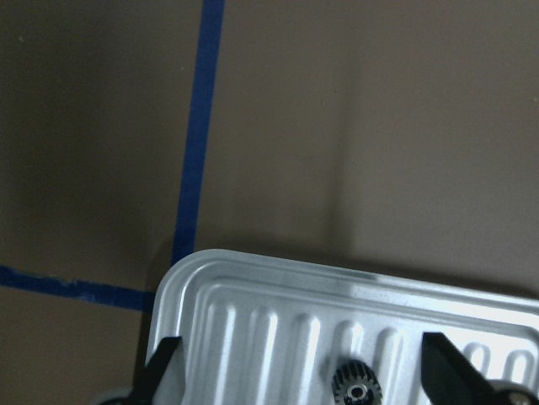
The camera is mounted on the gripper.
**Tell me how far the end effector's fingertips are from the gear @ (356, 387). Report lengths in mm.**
That's about 43 mm.

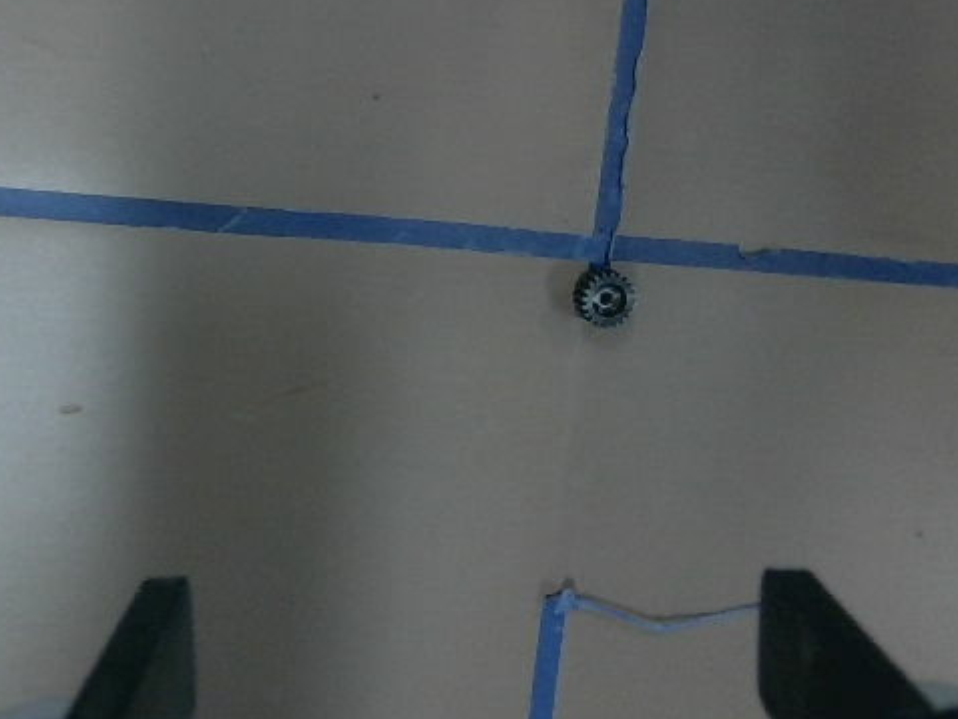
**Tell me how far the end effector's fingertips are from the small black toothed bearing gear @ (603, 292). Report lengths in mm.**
That's about 208 mm.

